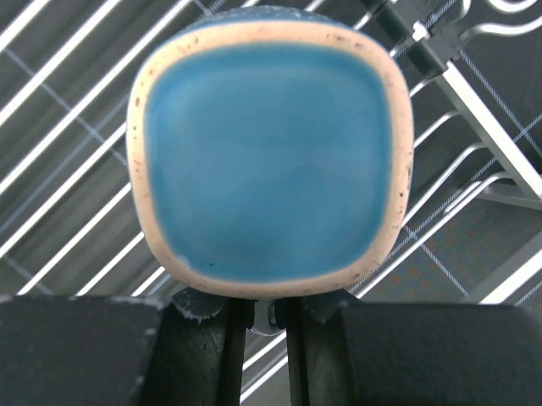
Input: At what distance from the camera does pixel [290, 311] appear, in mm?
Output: 67 mm
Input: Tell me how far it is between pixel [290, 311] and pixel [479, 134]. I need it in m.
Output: 0.160 m
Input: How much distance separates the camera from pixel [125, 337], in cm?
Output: 3.2 cm
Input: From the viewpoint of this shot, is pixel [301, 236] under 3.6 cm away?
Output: no
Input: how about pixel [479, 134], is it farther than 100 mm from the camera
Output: yes
